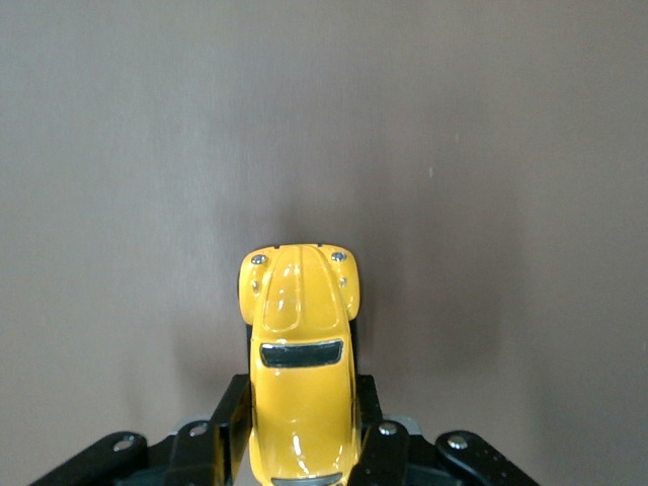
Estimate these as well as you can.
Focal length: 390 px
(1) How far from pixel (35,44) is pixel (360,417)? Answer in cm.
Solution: 18.7 cm
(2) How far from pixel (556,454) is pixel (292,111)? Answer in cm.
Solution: 19.5 cm
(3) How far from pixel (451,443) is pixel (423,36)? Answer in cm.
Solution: 15.5 cm
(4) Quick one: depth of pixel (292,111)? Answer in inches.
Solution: 6.4 in
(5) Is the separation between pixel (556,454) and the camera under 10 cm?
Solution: no
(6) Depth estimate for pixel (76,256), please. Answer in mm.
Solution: 160 mm
